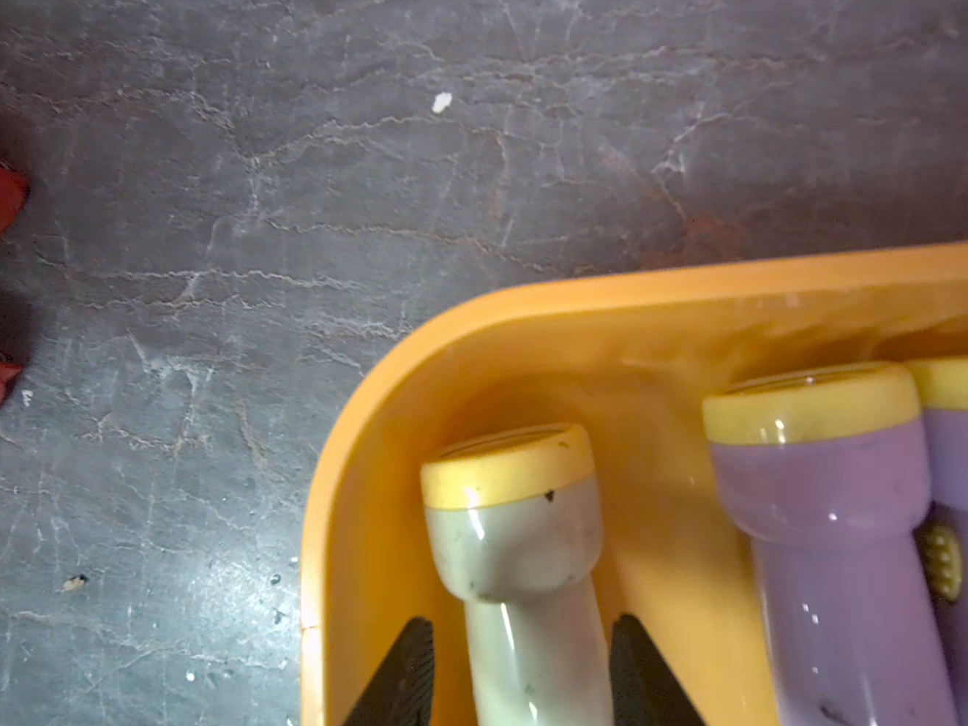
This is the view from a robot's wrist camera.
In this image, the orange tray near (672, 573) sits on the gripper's right.
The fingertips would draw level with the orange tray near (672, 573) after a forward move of 4 centimetres.
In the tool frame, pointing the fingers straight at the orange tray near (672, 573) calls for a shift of 5 centimetres right and 3 centimetres down.
